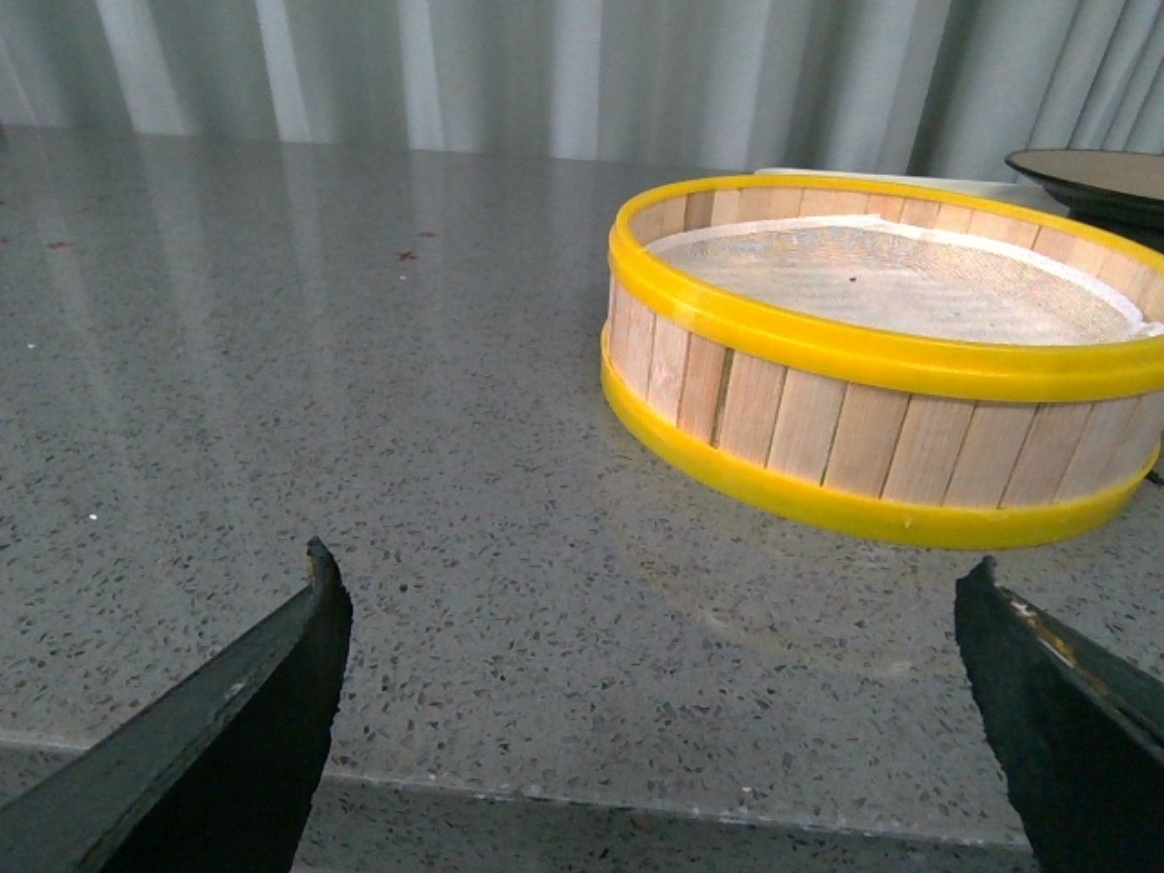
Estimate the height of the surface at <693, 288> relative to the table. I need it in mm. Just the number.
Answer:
65
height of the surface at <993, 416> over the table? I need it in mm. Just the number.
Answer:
47
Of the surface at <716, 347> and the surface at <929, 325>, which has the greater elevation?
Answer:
surface at <716, 347>
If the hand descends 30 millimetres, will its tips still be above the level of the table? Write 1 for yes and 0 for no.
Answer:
1
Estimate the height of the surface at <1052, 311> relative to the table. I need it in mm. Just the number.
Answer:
29
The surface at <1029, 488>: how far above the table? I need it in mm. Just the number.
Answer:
22
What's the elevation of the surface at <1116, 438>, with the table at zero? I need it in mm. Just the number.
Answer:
36
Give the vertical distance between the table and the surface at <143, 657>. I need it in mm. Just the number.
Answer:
0
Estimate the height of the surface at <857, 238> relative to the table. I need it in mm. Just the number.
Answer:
38
